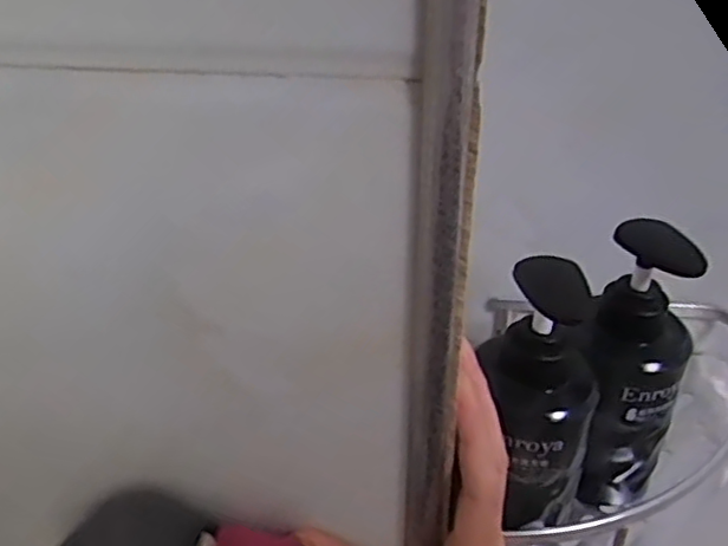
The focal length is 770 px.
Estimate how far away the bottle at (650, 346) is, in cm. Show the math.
Endpoints: (674, 226), (590, 507)
Actual size ~ 16.8 cm
Size in pixels = sqrt((674 - 590)**2 + (507 - 226)**2) = 293 px
Distance from the camera = focal length * actual size / size in pixels = 770 * 16.8 / 293 = 44.2 cm
